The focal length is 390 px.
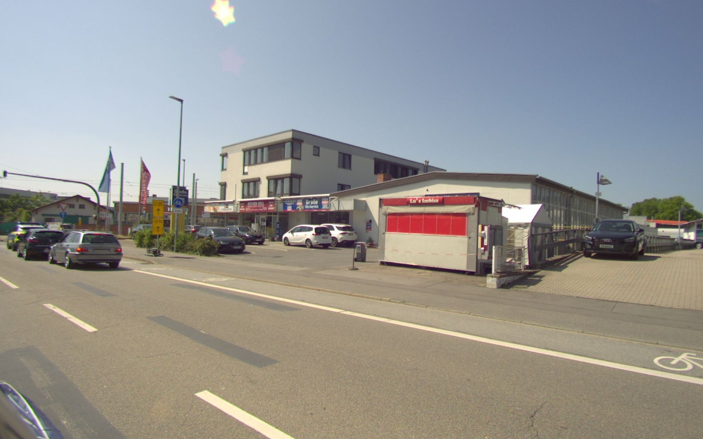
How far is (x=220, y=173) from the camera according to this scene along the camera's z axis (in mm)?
47068

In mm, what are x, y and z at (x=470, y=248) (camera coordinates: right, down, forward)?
(4194, 988, 13865)

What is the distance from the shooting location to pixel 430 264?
48.9ft

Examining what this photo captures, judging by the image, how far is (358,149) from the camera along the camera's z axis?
148ft

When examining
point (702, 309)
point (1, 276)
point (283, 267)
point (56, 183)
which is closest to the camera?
point (702, 309)

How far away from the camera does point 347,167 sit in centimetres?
4750

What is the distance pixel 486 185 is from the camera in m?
24.5

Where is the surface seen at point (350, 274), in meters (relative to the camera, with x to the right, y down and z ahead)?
(-0.05, 1.93, 13.99)

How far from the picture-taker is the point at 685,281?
1092 cm

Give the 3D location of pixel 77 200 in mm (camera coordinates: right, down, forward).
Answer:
(-53517, -3691, 74026)

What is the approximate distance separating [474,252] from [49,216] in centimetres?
8370

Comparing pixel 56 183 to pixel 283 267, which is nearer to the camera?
pixel 283 267

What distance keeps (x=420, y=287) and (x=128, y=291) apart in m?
7.76

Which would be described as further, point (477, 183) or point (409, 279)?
point (477, 183)

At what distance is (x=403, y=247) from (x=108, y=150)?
96.4ft

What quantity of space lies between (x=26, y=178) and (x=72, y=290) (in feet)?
127

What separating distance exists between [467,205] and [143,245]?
74.0 feet

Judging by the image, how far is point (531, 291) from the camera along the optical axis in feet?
34.4

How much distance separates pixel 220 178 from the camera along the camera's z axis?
47.1 m

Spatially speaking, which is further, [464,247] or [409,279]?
[464,247]

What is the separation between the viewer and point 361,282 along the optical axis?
11.9 meters

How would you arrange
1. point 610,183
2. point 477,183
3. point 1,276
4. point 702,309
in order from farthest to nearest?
point 477,183 → point 610,183 → point 1,276 → point 702,309

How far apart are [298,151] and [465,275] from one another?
3039 centimetres
